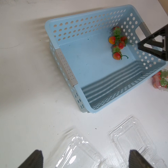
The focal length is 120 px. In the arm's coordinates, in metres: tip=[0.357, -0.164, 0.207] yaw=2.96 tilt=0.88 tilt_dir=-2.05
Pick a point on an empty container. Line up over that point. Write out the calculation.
Empty container: pixel (75, 164)
Spot straight below the gripper: (58, 143)
Offset right in the image ≈ 0.041 m
Offset up in the image ≈ -0.041 m
Image right, in the arm's axes = (cos(yaw), sin(yaw)) = (cos(2.96), sin(2.96)) = (-0.984, 0.181)
Image up, in the arm's axes = (-sin(yaw), cos(yaw)) = (-0.181, -0.984)
Move = offset right × image right + offset up × image up = 0.041 × (-0.984, 0.181) + (-0.041) × (-0.181, -0.984) = (-0.033, 0.048) m
Goal = tip + move = (0.357, -0.164) + (-0.033, 0.048) = (0.324, -0.116) m
Distance to move = √((-0.033)² + 0.048²) = 0.058 m
Lined up already (within 0.02 m)? 0.058 ≥ 0.02, so no
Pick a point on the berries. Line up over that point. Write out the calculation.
Berries: pixel (117, 43)
Spot straight below the gripper: (58, 143)
Offset right in the image ≈ 0.172 m
Offset up in the image ≈ 0.295 m
Image right, in the arm's axes = (cos(yaw), sin(yaw)) = (cos(2.96), sin(2.96)) = (-0.984, 0.181)
Image up, in the arm's axes = (-sin(yaw), cos(yaw)) = (-0.181, -0.984)
Move = offset right × image right + offset up × image up = 0.172 × (-0.984, 0.181) + 0.295 × (-0.181, -0.984) = (-0.223, -0.259) m
Goal = tip + move = (0.357, -0.164) + (-0.223, -0.259) = (0.134, -0.423) m
Distance to move = √((-0.223)² + (-0.259)²) = 0.342 m
Lined up already (within 0.02 m)? 0.342 ≥ 0.02, so no
